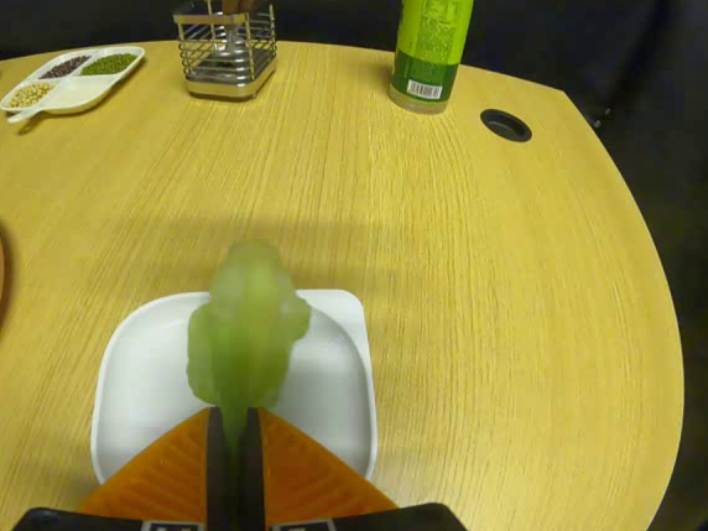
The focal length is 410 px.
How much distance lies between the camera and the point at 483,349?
22.6 cm

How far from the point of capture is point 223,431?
0.398 feet

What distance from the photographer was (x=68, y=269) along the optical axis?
215 mm

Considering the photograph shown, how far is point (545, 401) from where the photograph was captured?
21.1 centimetres

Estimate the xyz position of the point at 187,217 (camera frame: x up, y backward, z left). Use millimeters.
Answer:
(37, -253, 110)

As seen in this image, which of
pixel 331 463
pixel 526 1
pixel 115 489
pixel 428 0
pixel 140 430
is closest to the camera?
pixel 115 489

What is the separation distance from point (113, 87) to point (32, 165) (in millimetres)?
154

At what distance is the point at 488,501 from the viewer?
0.565ft

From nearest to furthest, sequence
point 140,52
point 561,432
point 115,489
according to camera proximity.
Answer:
point 115,489 → point 561,432 → point 140,52

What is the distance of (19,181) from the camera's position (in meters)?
0.253

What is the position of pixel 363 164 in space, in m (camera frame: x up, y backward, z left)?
(0.089, -0.306, -0.010)

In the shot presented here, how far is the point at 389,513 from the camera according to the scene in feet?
0.243

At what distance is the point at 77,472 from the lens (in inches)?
5.69

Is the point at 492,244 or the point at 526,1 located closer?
the point at 492,244

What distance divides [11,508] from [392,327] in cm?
24.7

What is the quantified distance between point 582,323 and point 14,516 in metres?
0.368

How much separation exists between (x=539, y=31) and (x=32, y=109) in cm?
69.2

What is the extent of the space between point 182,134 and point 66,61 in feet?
0.963

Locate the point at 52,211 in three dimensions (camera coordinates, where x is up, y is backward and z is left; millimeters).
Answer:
(48, -240, 222)

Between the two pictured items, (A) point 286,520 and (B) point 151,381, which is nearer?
(A) point 286,520

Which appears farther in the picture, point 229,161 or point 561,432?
point 229,161

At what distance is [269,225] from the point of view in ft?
0.846

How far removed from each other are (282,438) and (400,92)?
0.346 m
